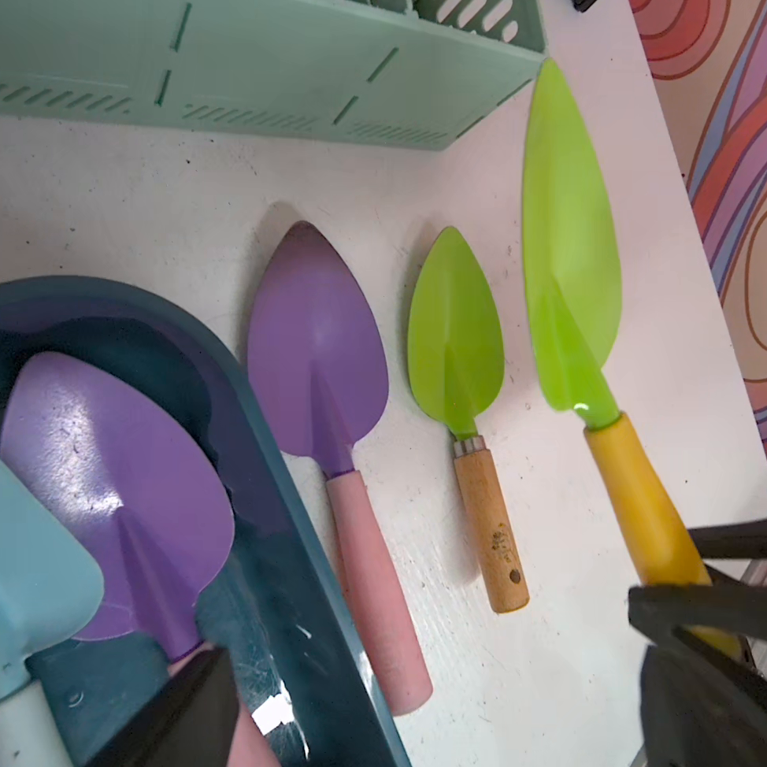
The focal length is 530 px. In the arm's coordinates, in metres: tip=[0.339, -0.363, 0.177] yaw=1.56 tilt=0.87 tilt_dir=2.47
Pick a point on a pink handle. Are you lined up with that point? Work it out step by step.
Pink handle: at (370, 579)
Spot straight below the gripper: (211, 570)
Offset right in the image ≈ 0.069 m
Offset up in the image ≈ -0.007 m
Image right, in the arm's axes = (cos(yaw), sin(yaw)) = (cos(1.56), sin(1.56)) = (0.011, 1.000)
Image up, in the arm's axes = (-sin(yaw), cos(yaw)) = (-1.000, 0.011)
Move = offset right × image right + offset up × image up = 0.069 × (0.011, 1.000) + (-0.007) × (-1.000, 0.011) = (0.008, 0.069) m
Goal = tip + move = (0.339, -0.363) + (0.008, 0.069) = (0.347, -0.294) m
Length of the move = √(0.008² + 0.069²) = 0.069 m
Lined up (within 0.02 m)? 0.069 ≥ 0.02, so no
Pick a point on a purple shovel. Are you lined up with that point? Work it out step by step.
Purple shovel: at (124, 477)
Spot straight below the gripper: (211, 570)
Offset right in the image ≈ -0.035 m
Offset up in the image ≈ 0.036 m
Image right, in the arm's axes = (cos(yaw), sin(yaw)) = (cos(1.56), sin(1.56)) = (0.011, 1.000)
Image up, in the arm's axes = (-sin(yaw), cos(yaw)) = (-1.000, 0.011)
Move = offset right × image right + offset up × image up = -0.035 × (0.011, 1.000) + 0.036 × (-1.000, 0.011) = (-0.036, -0.035) m
Goal = tip + move = (0.339, -0.363) + (-0.036, -0.035) = (0.303, -0.398) m
Length of the move = √((-0.036)² + (-0.035)²) = 0.050 m
Lined up (within 0.02 m)? 0.050 ≥ 0.02, so no
